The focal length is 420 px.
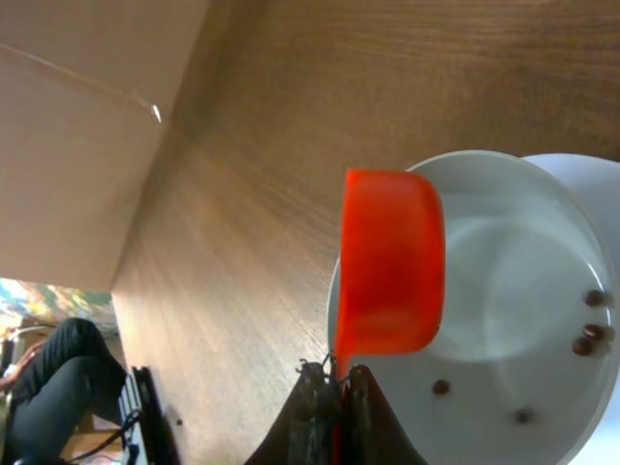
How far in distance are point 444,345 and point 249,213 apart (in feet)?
1.06

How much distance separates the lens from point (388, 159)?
1.023ft

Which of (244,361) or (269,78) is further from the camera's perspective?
(269,78)

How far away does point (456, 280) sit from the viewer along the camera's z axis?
0.19 m

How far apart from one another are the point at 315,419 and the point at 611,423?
0.413 feet

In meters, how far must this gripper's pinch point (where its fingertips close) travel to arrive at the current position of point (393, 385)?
0.10

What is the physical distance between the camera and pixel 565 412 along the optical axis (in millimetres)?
138

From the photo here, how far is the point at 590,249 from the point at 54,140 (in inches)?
34.60

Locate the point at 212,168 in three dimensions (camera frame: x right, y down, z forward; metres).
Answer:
(-0.135, -0.090, 0.601)

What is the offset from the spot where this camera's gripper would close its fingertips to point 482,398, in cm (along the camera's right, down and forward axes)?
(6.3, 3.3, 7.1)

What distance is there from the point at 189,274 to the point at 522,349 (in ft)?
1.61

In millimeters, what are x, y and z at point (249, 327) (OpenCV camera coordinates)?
(-58, 94, 421)

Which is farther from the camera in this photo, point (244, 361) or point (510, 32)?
point (244, 361)

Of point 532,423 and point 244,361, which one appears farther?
point 244,361

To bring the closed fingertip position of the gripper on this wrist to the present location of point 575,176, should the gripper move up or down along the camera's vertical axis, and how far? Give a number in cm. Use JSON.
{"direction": "up", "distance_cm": 5.7}

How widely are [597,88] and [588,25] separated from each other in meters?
0.04

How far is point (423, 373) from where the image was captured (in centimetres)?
18.4

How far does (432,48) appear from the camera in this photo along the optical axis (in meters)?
0.30

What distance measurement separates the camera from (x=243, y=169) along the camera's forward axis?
515 mm

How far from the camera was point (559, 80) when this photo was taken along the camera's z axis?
214 mm

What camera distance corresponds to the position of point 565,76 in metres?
0.21

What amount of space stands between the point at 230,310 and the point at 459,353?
1.053 ft

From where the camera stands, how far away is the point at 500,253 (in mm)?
177

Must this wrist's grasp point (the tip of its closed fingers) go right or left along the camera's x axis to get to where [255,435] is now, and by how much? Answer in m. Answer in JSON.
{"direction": "left", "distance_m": 0.055}

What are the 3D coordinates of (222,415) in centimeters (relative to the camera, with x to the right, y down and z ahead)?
(-8.7, 18.4, 42.9)

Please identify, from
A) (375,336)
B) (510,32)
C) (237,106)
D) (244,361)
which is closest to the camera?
(375,336)

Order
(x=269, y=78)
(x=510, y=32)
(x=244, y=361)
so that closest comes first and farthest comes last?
(x=510, y=32) → (x=244, y=361) → (x=269, y=78)
